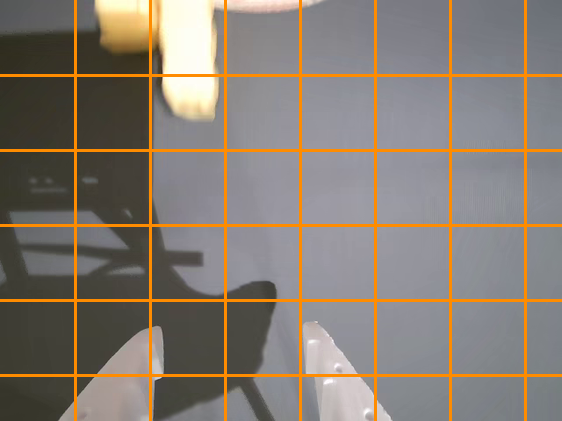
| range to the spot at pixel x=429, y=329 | 12.1 centimetres. |
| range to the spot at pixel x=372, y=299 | 11.7 centimetres. |
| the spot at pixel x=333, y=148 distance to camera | 10.4 centimetres. |
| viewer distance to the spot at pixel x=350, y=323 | 11.8 centimetres. |
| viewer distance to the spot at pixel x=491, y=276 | 11.7 centimetres. |
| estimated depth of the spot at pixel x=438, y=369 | 12.4 centimetres. |
